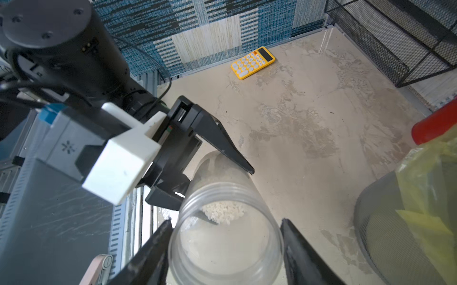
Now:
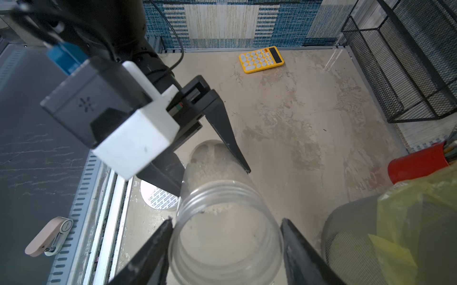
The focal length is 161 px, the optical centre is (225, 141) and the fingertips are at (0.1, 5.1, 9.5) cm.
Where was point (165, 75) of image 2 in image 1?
[155, 106]
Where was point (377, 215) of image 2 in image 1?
[400, 188]
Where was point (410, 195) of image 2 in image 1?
[428, 159]
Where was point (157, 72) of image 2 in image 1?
[147, 105]
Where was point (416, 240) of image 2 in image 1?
[445, 205]
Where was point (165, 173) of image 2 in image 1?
[172, 194]
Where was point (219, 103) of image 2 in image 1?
[203, 115]
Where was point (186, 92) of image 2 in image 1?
[173, 115]
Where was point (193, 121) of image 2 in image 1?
[185, 138]
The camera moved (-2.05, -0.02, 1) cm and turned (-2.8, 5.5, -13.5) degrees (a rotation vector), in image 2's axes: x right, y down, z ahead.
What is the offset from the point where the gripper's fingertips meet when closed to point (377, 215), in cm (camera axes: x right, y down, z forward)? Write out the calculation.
Same point in image 1: (400, 188)
Lens distortion: small
With the camera's turn undone = (400, 188) rotated by (2.8, -5.5, 13.5) degrees = (354, 210)
Parallax in x = 354 - 377 = -23 px
Pixels from centre = 354 - 225 = 129 px
Depth = (focal length * move right - pixels from centre * move ahead) / parallax = (161 * (-2.05) - 129 * 1) / (-23) = (-330.05 - 129) / (-23) = -459.05 / (-23) = 20.0 cm
Right of the camera ≈ 19.0 cm
Down from the camera ≈ 8.6 cm
From the fingertips = (right, down, depth) - fingertips = (19.0, 8.6, 20.0) - (0.1, 5.1, 9.5) = (18.9, 3.5, 10.5) cm
Between the fingers? no
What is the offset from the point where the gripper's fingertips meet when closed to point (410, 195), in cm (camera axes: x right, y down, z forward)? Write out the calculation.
Same point in image 1: (428, 159)
Lens distortion: small
With the camera's turn undone = (428, 159) rotated by (2.8, -5.5, 13.5) degrees = (383, 190)
Parallax in x = 383 - 410 = -27 px
Pixels from centre = 383 - 225 = 158 px
Depth = (focal length * move right - pixels from centre * move ahead) / parallax = (161 * (-2.05) - 158 * 1) / (-27) = (-330.05 - 158) / (-27) = -488.05 / (-27) = 18.1 cm
Right of the camera ≈ 20.9 cm
Down from the camera ≈ 5.8 cm
From the fingertips = (right, down, depth) - fingertips = (20.9, 5.8, 18.1) - (0.1, 5.1, 9.5) = (20.8, 0.7, 8.6) cm
Between the fingers? no
